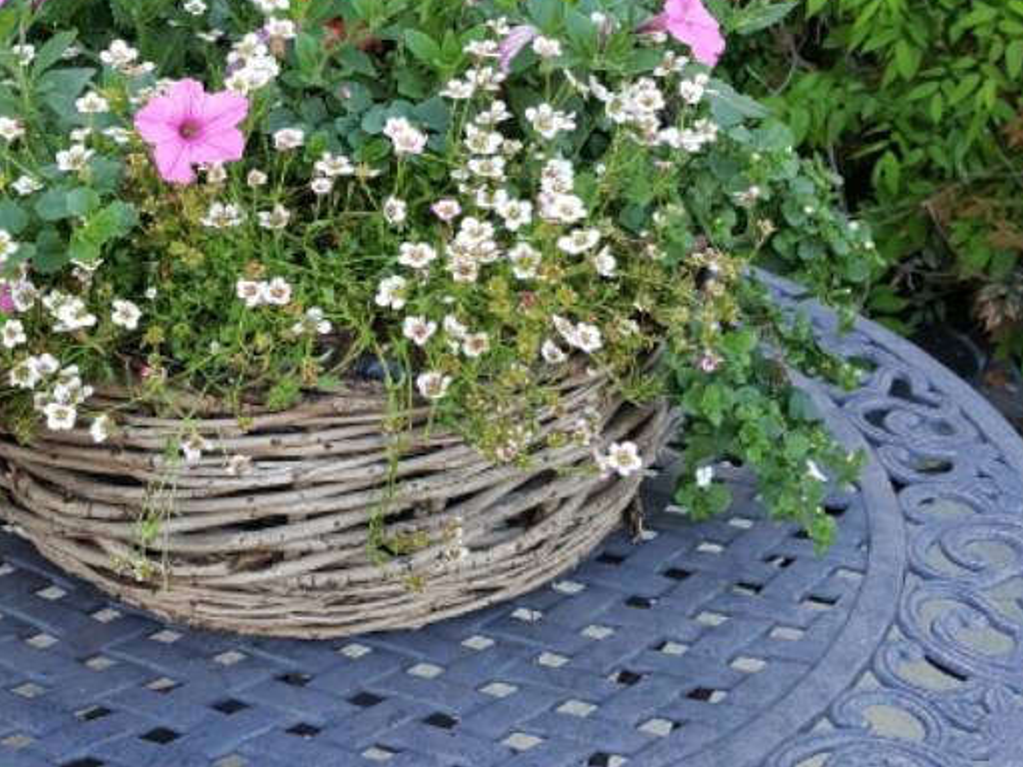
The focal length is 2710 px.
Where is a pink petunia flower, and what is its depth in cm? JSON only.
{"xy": [192, 128], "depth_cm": 129.0}
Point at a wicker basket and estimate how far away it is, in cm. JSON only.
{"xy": [320, 454], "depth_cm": 130.6}
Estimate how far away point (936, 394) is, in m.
1.710
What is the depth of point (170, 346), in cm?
131.8
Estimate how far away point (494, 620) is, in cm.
143.2
